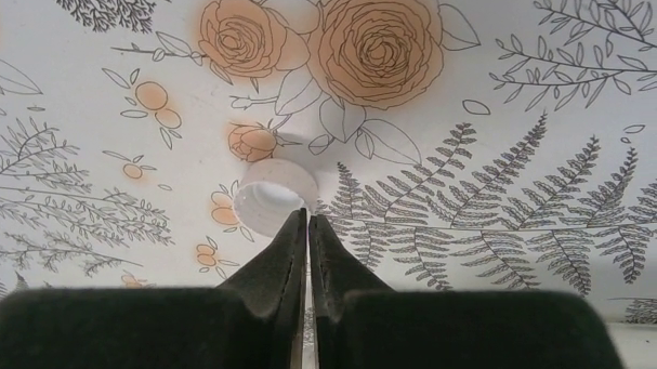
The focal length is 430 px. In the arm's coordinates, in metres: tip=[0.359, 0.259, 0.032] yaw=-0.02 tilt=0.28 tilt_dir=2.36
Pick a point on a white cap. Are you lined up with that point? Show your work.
White cap: at (270, 190)
Going straight down, the gripper lands at: (317, 187)
Error right in the picture ≈ -0.019 m
Error up in the picture ≈ -0.004 m
Picture right, in the arm's axes = (cos(yaw), sin(yaw)) = (cos(-0.02), sin(-0.02)) = (1.000, -0.020)
Picture up, in the arm's axes = (-sin(yaw), cos(yaw)) = (0.020, 1.000)
Move = error right × picture right + error up × picture up = -0.019 × (1.000, -0.020) + (-0.004) × (0.020, 1.000) = (-0.019, -0.004) m
New position = tip + move = (0.359, 0.259) + (-0.019, -0.004) = (0.340, 0.255) m
Distance to move = √((-0.019)² + (-0.004)²) = 0.019 m
Lined up (within 0.02 m)? 0.019 < 0.02, so yes
